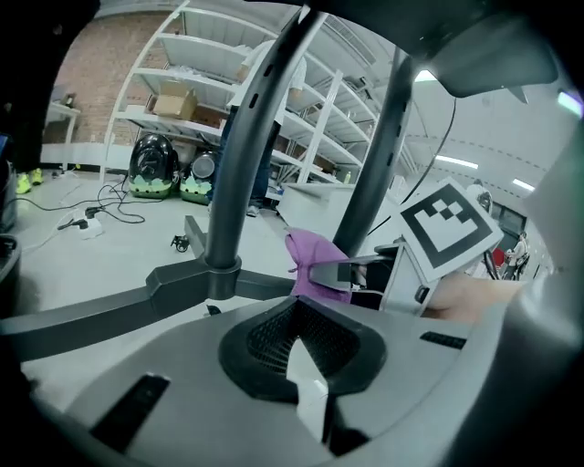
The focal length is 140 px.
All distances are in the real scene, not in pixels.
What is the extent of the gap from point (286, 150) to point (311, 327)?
218.0 cm

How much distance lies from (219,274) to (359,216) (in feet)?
0.753

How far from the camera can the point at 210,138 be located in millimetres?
1135

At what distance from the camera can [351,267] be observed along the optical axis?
12.7 centimetres

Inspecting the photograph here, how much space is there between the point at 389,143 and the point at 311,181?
5.502 ft

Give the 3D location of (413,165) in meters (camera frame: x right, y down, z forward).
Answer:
(3.936, -2.108, 3.390)

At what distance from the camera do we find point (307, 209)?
0.937 metres

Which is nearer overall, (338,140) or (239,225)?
(239,225)

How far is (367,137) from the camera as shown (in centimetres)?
170.9

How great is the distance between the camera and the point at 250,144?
0.489 ft

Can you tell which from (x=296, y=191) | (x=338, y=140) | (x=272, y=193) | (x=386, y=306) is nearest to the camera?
(x=386, y=306)

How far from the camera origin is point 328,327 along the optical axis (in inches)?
2.79

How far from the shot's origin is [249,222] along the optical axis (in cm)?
90.2

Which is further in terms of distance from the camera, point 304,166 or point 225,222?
point 304,166

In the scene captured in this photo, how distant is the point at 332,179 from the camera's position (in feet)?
5.662

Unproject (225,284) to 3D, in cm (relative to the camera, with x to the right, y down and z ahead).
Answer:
(-10.5, 8.5, 19.6)

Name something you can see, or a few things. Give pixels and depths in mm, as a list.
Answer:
- cloth [310, 259]: 180 mm

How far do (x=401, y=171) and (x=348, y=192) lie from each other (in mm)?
4897
